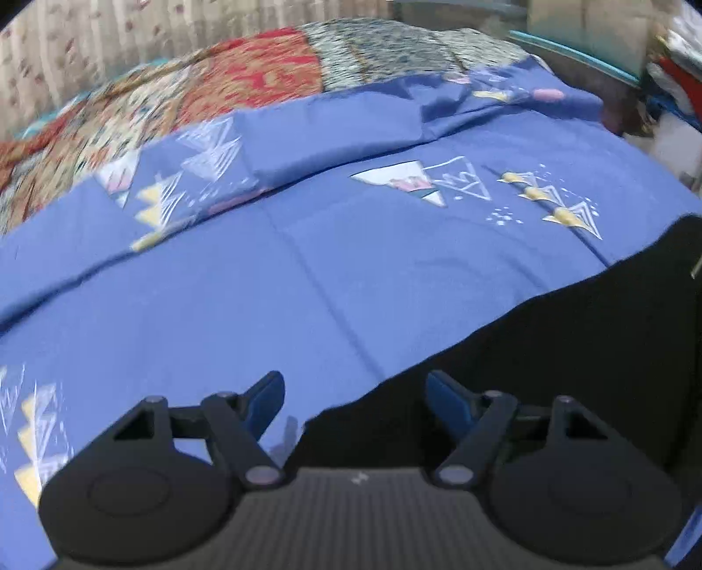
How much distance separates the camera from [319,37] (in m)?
0.591

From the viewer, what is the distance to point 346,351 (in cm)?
23.1

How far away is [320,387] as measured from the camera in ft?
0.710

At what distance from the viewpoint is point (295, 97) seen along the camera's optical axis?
419 mm

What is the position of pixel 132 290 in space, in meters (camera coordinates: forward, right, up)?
(0.295, -0.248, 0.015)

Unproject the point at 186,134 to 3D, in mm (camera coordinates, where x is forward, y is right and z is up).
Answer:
(373, -247, 240)

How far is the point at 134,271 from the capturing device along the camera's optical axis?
1.032 feet

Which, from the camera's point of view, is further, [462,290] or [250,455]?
[462,290]

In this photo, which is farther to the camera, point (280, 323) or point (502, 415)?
point (280, 323)

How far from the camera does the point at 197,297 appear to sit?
27.7 centimetres

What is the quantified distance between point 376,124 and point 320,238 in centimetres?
21.7

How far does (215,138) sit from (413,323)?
361 mm

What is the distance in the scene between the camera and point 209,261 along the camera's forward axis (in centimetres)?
30.5

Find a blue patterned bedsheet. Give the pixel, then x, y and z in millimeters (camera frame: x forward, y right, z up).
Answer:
(308,285), at (271, -43, 15)

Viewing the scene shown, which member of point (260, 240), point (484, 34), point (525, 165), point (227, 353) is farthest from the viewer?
point (484, 34)

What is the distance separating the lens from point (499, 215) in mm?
303

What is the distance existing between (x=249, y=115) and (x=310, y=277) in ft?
0.959

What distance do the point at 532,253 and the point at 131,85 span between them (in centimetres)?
100.0
